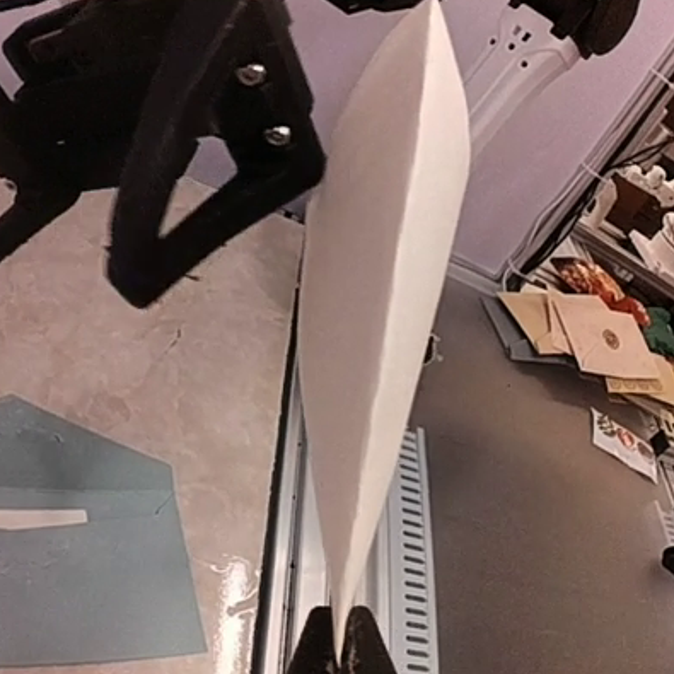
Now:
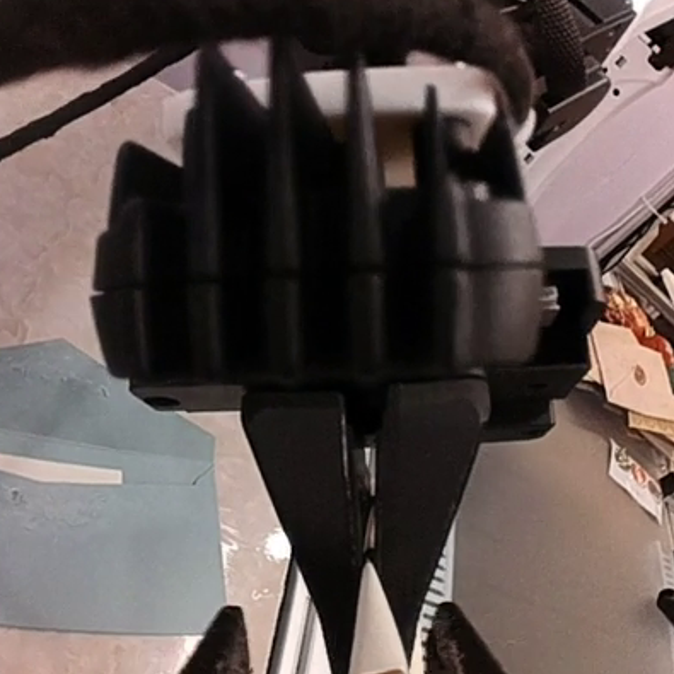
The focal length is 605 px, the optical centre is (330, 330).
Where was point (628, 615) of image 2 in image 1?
[632, 579]
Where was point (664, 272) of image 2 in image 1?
[632, 233]
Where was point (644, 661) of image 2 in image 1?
[656, 623]
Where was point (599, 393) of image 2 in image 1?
[572, 364]
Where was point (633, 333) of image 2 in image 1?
[602, 299]
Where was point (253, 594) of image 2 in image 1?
[227, 612]
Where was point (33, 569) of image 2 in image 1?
[11, 611]
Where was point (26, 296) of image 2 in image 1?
out of view
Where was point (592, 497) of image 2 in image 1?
[578, 468]
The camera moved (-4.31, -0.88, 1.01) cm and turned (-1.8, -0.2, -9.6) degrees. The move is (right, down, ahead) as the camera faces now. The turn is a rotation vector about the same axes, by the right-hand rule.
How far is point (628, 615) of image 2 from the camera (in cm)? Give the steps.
Same point in image 1: (632, 579)
Lens distortion: too large to triangulate
Depth ~ 51.7 cm
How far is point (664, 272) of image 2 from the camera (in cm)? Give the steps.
Same point in image 1: (632, 233)
Lens distortion: too large to triangulate
Depth ~ 127.6 cm
